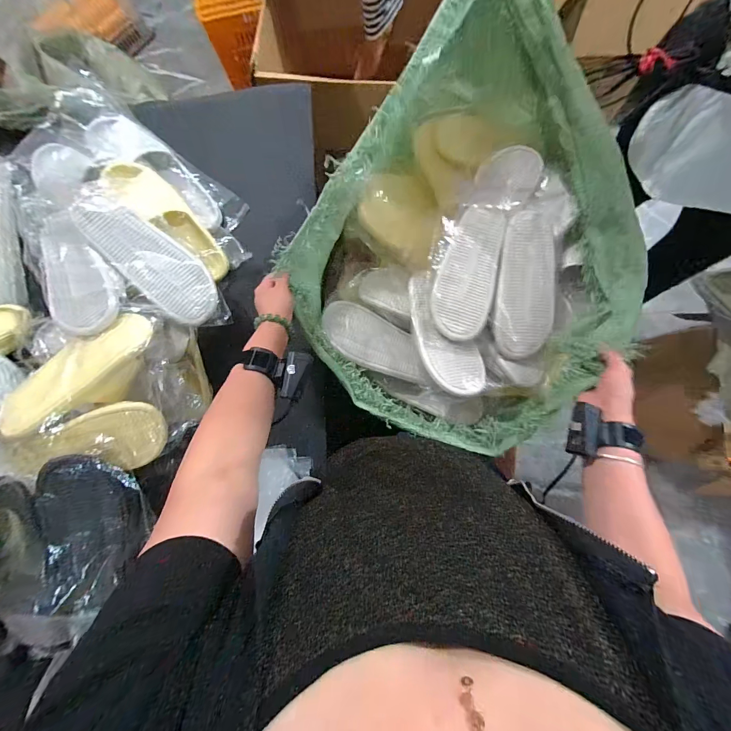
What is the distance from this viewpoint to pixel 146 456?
0.505m

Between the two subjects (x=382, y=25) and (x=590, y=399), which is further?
(x=382, y=25)

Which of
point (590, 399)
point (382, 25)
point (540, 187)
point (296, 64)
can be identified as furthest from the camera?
point (296, 64)

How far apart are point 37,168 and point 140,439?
1.887ft

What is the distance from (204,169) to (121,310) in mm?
449

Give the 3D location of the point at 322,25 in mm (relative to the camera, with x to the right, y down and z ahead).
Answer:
(-147, -1163, 1092)

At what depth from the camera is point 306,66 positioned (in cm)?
118.0

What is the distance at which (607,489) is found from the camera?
0.409 meters

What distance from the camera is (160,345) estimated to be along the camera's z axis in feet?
1.665

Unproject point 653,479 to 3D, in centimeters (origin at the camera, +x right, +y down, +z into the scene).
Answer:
(126.2, 50.0, 140.3)

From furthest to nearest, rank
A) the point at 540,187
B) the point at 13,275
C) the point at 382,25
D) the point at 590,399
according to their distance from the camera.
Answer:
1. the point at 382,25
2. the point at 13,275
3. the point at 540,187
4. the point at 590,399

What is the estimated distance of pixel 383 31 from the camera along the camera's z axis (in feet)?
3.525

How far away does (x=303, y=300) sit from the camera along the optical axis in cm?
56.3

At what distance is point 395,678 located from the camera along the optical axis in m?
0.164

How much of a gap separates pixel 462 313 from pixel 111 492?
2.131ft

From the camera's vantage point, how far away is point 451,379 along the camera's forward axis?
57.2 centimetres

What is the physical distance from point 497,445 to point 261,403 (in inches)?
15.99

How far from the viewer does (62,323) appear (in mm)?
506

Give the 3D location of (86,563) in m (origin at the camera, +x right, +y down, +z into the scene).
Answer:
(-0.434, 0.308, 0.496)

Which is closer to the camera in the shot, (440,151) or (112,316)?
(112,316)

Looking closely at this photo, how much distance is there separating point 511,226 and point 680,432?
4.456 ft

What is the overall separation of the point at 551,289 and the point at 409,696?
626mm
